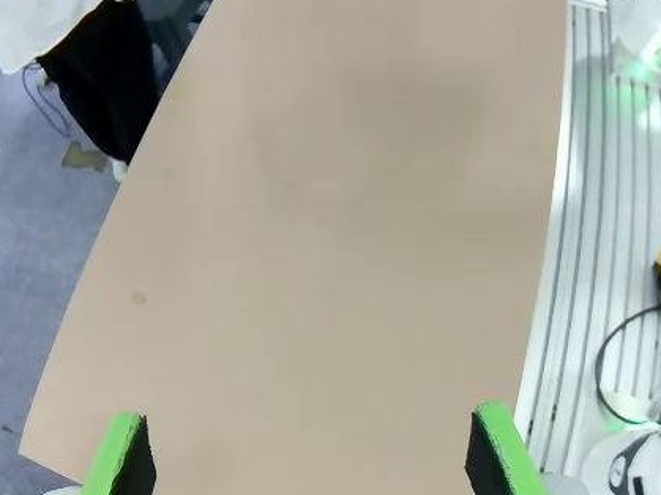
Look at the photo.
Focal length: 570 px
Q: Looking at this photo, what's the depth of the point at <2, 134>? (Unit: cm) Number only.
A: 204.2
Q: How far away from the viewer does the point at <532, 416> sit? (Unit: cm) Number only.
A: 75.9
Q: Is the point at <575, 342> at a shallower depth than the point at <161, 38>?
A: yes
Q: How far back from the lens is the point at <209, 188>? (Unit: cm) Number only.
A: 78.4
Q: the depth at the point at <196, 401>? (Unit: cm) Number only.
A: 67.2
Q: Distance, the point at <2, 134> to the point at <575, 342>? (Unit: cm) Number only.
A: 219.5
